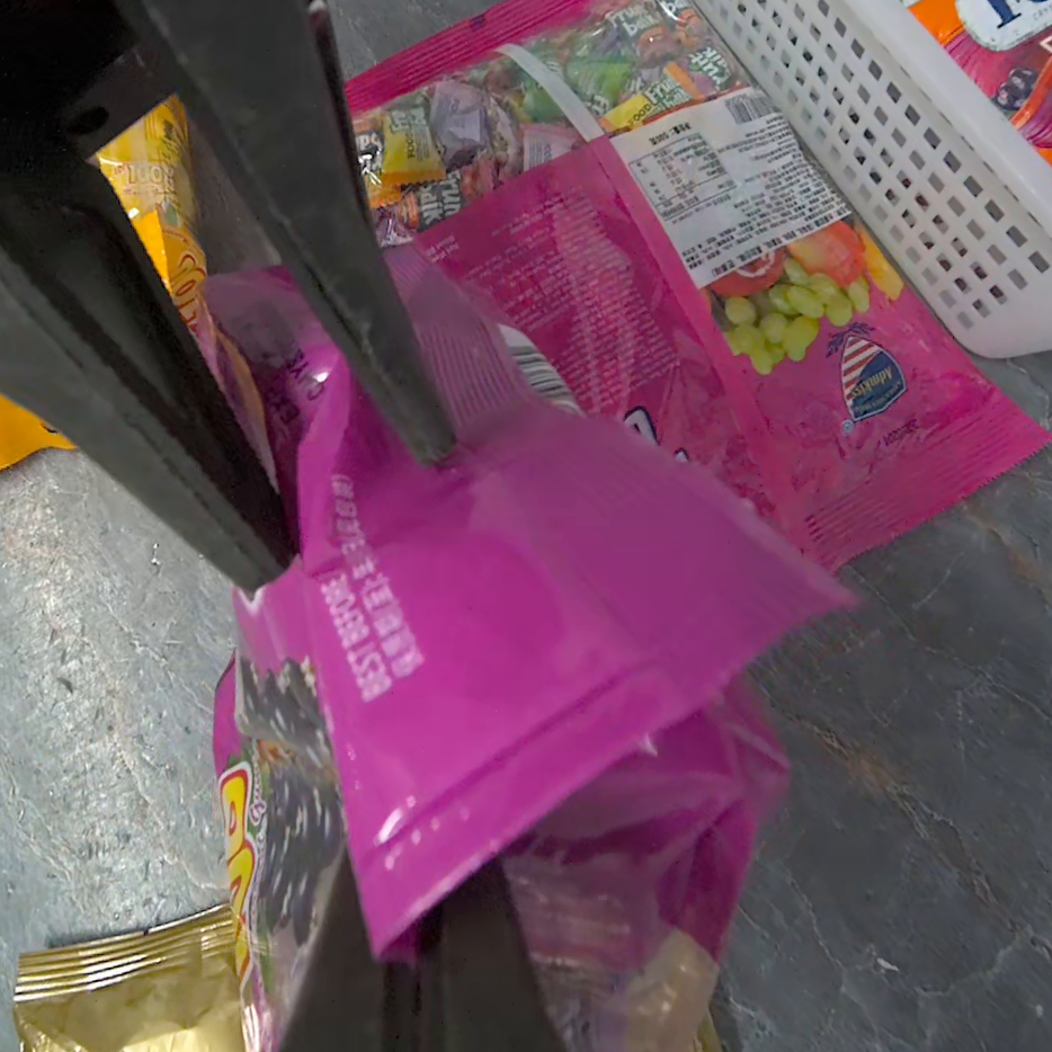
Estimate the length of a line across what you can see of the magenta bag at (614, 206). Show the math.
Real size ≈ 27.0 cm
Edges: (470, 20), (877, 545)
Apparent size = sqrt((877 - 470)^2 + (545 - 20)^2) = 664 px
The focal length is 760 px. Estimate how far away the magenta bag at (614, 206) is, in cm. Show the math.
Distance = focal length * real size / apparent size = 760 * 27.0 / 664 = 30.9 cm
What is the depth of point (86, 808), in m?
0.269
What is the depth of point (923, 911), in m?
0.257
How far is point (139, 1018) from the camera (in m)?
0.231
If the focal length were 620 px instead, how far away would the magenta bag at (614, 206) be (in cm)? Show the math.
Distance = focal length * real size / apparent size = 620 * 27.0 / 664 = 25.2 cm
